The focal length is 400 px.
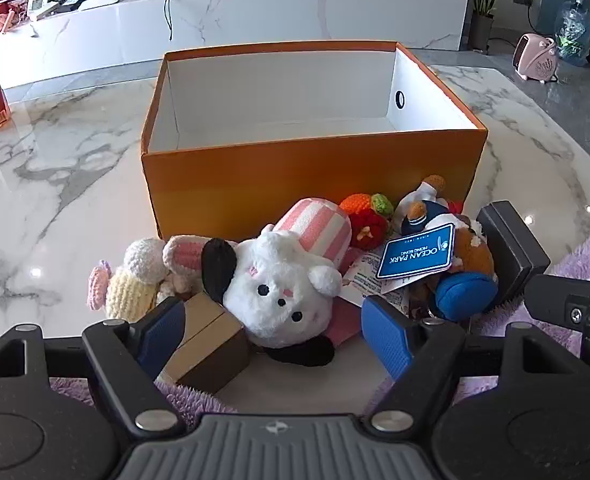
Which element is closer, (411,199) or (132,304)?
(132,304)

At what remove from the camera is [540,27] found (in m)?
2.017

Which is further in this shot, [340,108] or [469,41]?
[469,41]

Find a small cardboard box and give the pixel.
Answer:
[205, 343]

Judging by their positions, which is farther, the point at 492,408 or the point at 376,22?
the point at 376,22

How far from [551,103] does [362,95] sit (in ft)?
5.234

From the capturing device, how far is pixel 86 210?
0.403 m

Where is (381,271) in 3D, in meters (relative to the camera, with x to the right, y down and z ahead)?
(0.064, 0.024, 0.290)

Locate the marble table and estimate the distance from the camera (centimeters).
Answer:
[33,171], 44.9 centimeters

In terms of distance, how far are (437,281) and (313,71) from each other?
318 millimetres

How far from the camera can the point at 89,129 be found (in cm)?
51.7

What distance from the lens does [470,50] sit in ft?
6.187

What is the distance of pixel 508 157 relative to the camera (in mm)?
494

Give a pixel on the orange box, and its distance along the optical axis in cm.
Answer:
(313,171), 31.7 cm

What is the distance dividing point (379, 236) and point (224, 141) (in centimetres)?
26.5

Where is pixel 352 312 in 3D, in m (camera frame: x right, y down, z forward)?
(0.042, 0.054, 0.291)

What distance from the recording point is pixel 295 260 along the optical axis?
26.0 centimetres

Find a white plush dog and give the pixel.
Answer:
(280, 284)

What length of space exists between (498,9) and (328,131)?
7.453 feet

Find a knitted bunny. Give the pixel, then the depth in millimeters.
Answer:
[146, 273], 259 millimeters

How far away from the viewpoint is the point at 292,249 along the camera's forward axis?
262 mm

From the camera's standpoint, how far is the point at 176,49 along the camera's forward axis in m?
1.633
